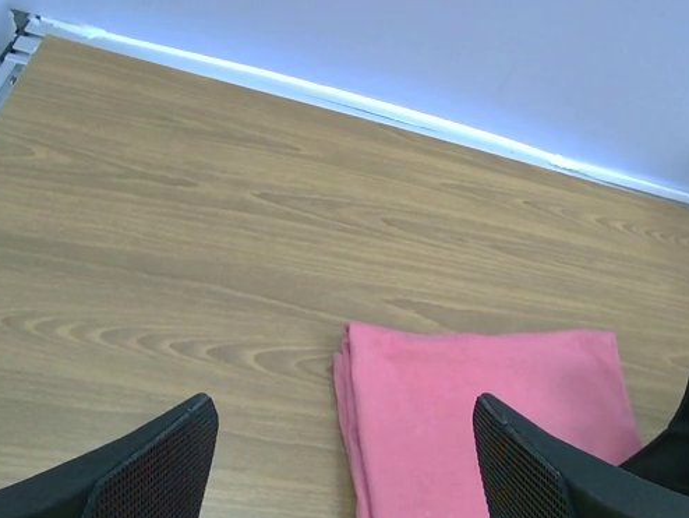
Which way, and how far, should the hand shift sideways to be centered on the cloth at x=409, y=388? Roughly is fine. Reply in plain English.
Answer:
I need to move sideways to line up with the cloth at x=409, y=388, and the move is 4 centimetres right.
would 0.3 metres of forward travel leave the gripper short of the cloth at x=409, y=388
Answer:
nope
